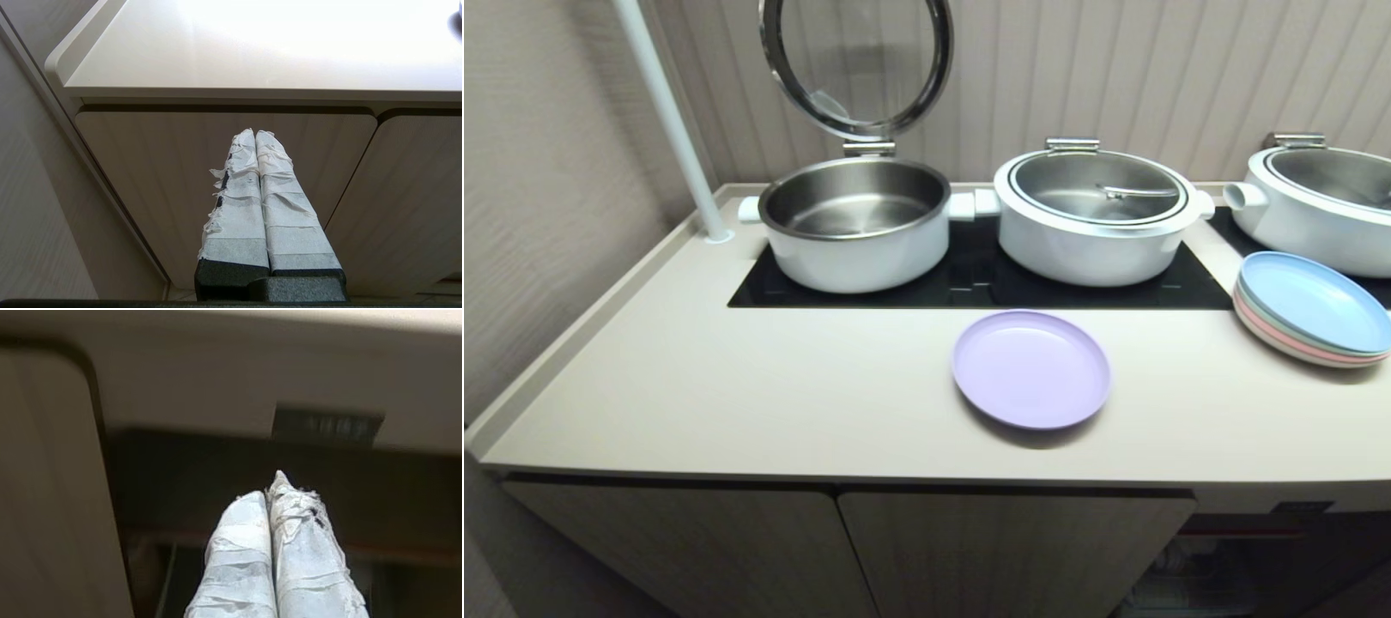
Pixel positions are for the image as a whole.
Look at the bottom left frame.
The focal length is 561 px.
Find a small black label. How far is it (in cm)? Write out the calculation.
Position in the image: (326, 425)
Edge pixels: (273, 422), (378, 432)
Size in the image = sqrt((378 - 273)^2 + (432 - 422)^2) = 105 px
Real size: about 6.9 cm
Distance from the camera = focal length * real size / size in the image = 561 * 6.9 / 105 = 36.9 cm
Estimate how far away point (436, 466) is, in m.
0.776
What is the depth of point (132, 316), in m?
0.279
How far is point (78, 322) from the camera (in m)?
0.294
